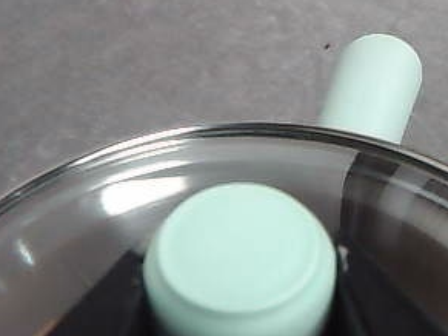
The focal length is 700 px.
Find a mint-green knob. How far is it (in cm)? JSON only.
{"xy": [240, 259], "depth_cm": 10.7}
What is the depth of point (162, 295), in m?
0.098
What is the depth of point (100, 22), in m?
0.486
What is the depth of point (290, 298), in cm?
10.2
